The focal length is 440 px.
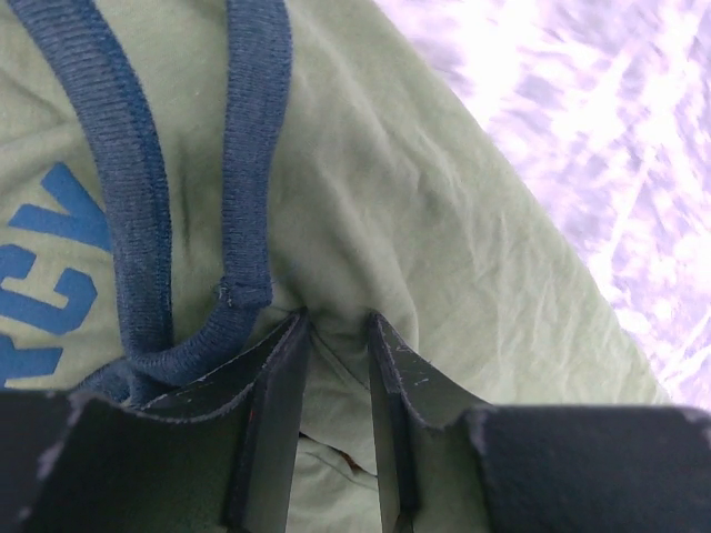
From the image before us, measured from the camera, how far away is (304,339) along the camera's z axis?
0.449 feet

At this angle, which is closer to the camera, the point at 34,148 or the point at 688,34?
the point at 34,148

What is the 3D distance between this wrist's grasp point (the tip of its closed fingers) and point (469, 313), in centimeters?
6.6

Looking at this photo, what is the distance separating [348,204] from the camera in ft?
0.462

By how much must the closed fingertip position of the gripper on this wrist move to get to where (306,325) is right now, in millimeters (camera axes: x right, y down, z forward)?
(-9, 0, -9)

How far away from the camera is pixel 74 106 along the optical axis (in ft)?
0.339

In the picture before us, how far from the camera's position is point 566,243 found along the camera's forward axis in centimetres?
19.9

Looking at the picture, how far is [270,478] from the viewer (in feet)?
0.290

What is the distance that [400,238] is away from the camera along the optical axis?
16.0 centimetres

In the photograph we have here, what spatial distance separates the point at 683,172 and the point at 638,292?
67 mm

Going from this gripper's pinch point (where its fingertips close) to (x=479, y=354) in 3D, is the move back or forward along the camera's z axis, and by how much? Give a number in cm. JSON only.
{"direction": "forward", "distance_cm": 4.8}

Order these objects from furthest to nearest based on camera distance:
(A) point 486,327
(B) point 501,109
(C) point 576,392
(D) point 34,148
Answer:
(C) point 576,392 > (A) point 486,327 > (B) point 501,109 > (D) point 34,148

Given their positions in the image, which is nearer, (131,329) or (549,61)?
(131,329)

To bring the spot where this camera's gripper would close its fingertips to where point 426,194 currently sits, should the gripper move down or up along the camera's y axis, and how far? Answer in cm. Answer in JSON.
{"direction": "up", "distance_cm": 4.5}

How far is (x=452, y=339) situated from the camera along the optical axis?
0.186m

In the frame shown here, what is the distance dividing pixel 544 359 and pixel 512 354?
0.029m

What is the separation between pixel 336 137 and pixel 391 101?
2.5cm

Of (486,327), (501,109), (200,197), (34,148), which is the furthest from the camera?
(486,327)

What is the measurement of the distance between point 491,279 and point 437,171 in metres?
0.056

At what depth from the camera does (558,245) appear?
19.8 centimetres

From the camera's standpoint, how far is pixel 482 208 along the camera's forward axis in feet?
0.563

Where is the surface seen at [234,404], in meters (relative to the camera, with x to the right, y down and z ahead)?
(-0.019, 0.022, 0.069)

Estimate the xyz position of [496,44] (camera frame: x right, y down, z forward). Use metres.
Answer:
(0.050, -0.080, 0.153)

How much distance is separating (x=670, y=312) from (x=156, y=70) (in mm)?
300

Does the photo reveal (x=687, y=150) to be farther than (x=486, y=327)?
Yes

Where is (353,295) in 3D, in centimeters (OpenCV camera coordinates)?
(0.0, 0.9, 15.1)
